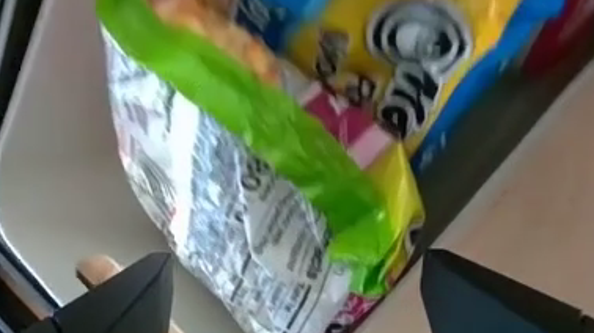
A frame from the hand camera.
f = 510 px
Do your fingertips sit left of the yellow-and-blue packet at 404,3? Yep
Judging by the camera view, is the green-and-silver snack bag at 247,193 farther away than 5.6 cm from the gripper's fingertips, straight-line? Nope
The green-and-silver snack bag at 247,193 is the goal: which vertical direction on screen gets the yellow-and-blue packet at 404,3 there? Down
